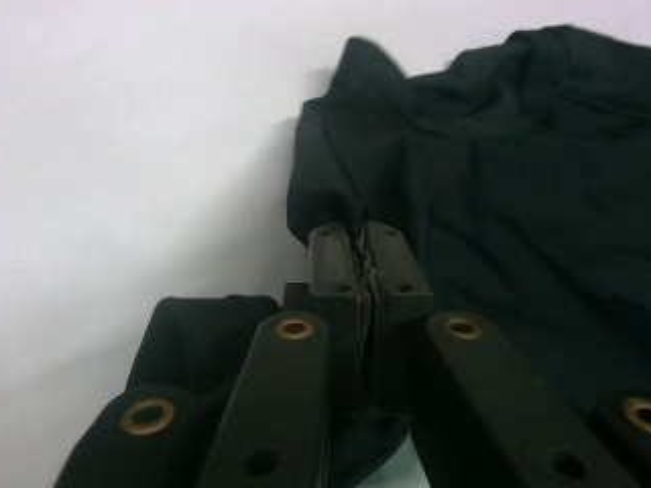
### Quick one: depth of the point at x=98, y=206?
Approx. 17.0cm.

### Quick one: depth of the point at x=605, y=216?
Approx. 21.8cm.

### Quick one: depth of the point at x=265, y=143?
Approx. 20.5cm.

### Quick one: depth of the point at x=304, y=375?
Approx. 6.3cm.

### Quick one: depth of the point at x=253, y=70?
Approx. 22.7cm.

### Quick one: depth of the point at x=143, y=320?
Approx. 15.3cm.

